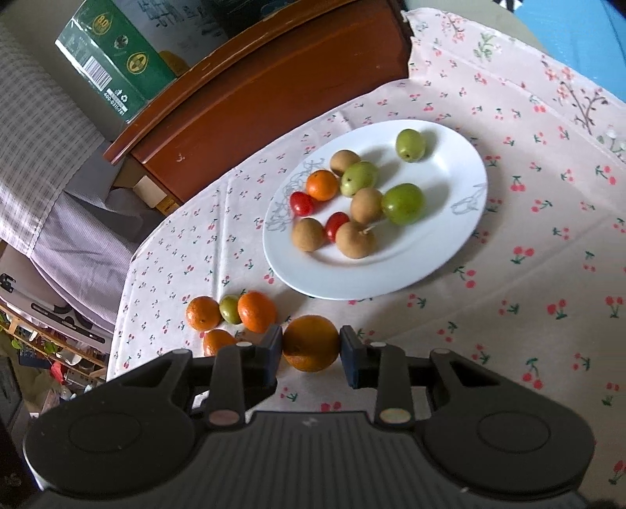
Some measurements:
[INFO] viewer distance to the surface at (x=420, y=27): 9.8 inches
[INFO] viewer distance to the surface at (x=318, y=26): 10.8 inches
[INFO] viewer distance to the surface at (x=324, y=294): 8.0 inches
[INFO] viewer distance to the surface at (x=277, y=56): 11.9 inches
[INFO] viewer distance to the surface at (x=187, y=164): 16.1 inches
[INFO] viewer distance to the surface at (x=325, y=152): 12.0 inches
